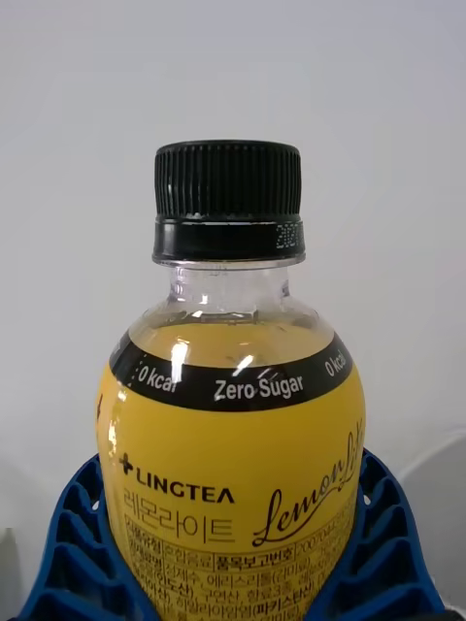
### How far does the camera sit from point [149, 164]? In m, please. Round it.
0.36

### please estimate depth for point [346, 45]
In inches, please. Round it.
12

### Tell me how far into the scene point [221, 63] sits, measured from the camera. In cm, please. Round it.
33

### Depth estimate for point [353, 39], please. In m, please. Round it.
0.30

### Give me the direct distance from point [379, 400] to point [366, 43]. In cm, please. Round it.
31

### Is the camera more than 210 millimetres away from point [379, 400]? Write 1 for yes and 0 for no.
1

